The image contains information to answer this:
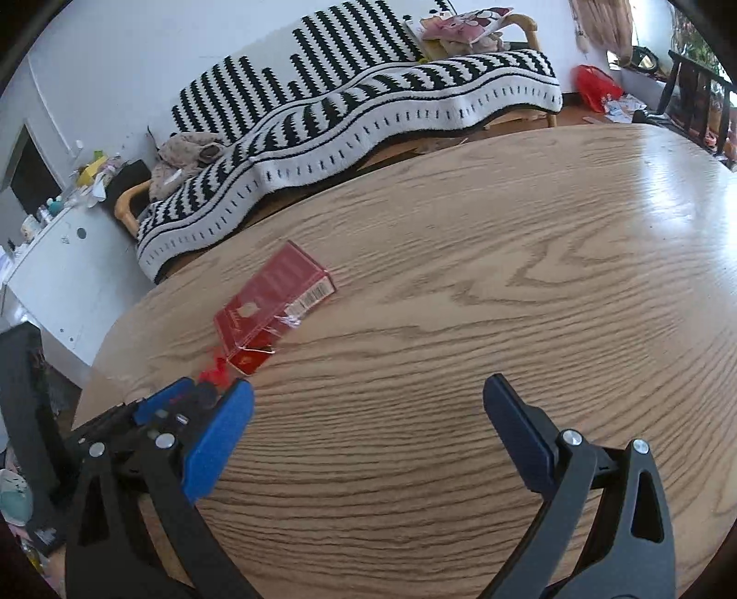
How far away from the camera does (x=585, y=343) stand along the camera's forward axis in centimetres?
11.1

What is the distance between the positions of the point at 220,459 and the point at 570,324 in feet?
0.545

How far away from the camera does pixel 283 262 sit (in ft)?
0.649

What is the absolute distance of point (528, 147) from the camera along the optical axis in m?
0.233

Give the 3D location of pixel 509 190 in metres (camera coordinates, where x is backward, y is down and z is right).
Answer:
(-0.200, -0.092, 0.115)

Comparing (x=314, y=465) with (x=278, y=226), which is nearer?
(x=314, y=465)

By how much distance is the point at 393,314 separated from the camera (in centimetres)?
17.0

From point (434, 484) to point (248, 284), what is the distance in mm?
179

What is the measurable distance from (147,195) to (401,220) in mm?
1273

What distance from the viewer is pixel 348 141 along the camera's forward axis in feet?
2.276

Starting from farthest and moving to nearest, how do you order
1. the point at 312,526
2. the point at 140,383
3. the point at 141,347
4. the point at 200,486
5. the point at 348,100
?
1. the point at 348,100
2. the point at 141,347
3. the point at 140,383
4. the point at 312,526
5. the point at 200,486

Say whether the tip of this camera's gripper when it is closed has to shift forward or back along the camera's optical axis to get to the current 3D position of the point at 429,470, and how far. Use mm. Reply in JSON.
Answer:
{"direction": "back", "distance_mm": 22}

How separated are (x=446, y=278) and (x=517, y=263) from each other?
0.152ft

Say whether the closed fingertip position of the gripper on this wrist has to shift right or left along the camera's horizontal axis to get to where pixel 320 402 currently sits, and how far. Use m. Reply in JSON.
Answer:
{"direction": "left", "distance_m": 0.028}

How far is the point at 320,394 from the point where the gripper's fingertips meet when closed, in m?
0.041

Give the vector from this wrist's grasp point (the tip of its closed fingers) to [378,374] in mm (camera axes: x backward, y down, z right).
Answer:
(-19, 2, 4)

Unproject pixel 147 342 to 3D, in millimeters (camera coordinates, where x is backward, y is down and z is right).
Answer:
(-283, 53, -291)

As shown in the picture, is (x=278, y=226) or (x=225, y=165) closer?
(x=278, y=226)

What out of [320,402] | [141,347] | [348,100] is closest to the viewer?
[320,402]

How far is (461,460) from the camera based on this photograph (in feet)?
0.344

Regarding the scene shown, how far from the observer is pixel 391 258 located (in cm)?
20.0

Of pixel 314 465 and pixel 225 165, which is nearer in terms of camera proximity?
pixel 314 465

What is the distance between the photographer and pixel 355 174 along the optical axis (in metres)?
0.768

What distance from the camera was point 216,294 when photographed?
272 mm

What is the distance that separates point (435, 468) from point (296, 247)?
171 millimetres

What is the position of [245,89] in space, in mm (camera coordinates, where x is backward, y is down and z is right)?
(-913, -956, -558)

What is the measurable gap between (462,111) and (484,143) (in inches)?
21.57
